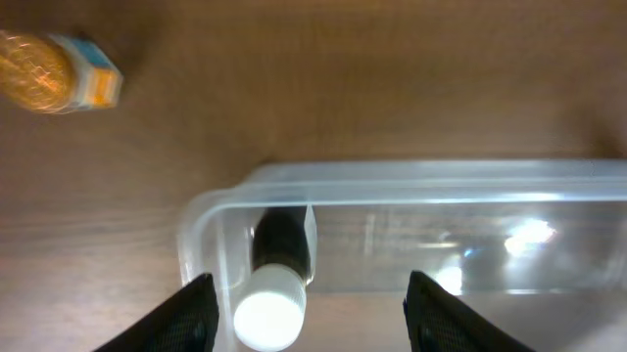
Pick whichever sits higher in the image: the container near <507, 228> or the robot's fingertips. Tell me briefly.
The container near <507, 228> is higher in the image.

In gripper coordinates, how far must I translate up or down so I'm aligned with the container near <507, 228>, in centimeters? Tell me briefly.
Go 7.5 centimeters down.

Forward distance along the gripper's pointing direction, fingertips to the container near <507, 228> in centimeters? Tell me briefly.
13.7 centimeters or so.

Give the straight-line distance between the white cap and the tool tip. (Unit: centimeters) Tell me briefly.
The white cap is 5.2 centimeters away.

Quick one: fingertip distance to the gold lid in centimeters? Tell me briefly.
I estimate 19.2 centimeters.

